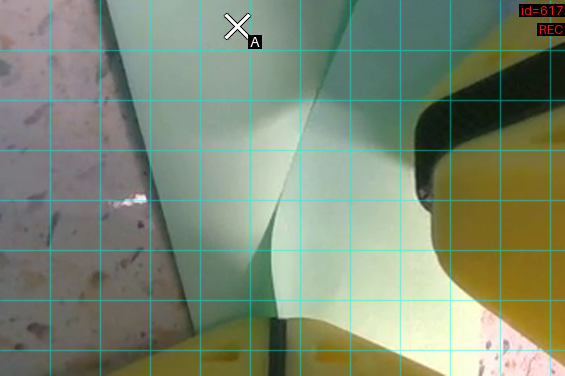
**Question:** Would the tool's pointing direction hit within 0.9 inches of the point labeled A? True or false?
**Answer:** False

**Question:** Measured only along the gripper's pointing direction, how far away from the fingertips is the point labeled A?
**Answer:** 0.5 inches in the pointing direction.

